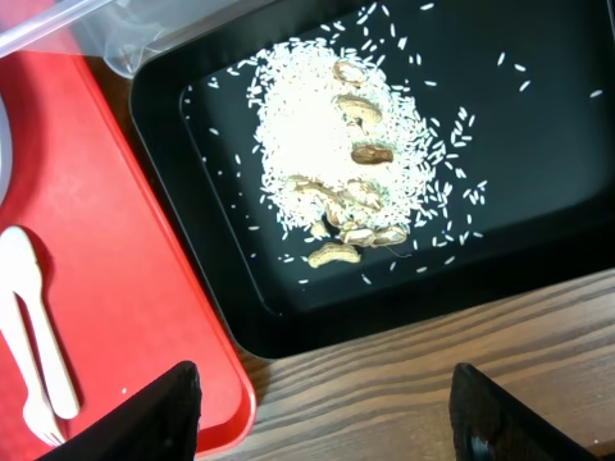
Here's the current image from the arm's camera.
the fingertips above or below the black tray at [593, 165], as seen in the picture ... below
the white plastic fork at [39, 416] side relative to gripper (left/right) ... left
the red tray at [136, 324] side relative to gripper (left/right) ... left
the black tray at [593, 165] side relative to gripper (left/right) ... right
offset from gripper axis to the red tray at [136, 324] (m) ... 0.14 to the left; 0.12 down
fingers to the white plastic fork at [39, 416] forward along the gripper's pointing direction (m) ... 0.17
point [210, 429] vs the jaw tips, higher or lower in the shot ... lower
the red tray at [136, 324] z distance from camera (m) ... 0.31
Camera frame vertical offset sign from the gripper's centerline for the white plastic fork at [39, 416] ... down
